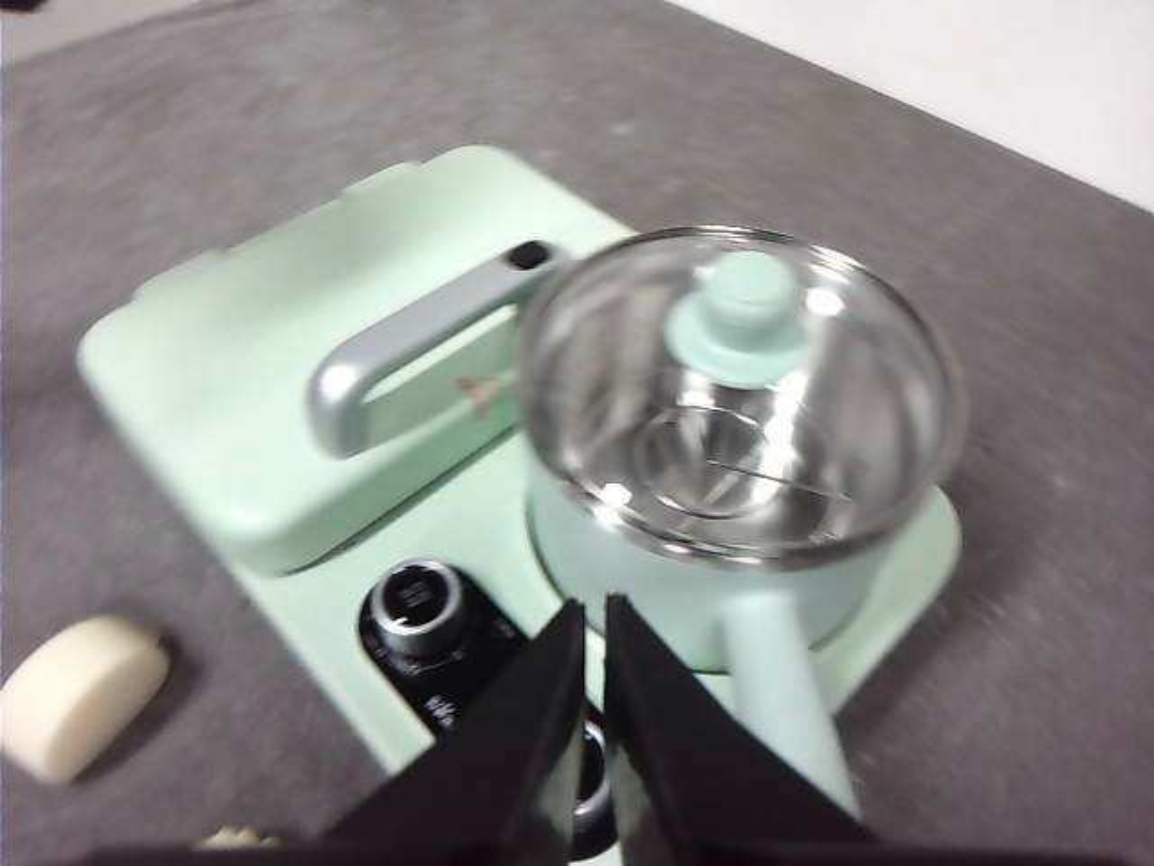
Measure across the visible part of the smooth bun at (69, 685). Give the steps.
True size ≈ 5.0 cm
Endpoints: (32, 651), (121, 733)
Apparent size = √((121 - 32)² + (733 - 651)²) = 121 px
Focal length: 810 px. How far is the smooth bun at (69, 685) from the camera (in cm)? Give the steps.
Distance from the camera = focal length × true size / apparent size = 810 × 5.0 / 121 = 33.5 cm
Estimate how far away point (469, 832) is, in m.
0.067
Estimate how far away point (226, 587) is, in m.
0.396
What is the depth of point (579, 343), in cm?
32.5
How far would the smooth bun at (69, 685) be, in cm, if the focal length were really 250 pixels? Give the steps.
Distance from the camera = focal length × true size / apparent size = 250 × 5.0 / 121 = 10.3 cm
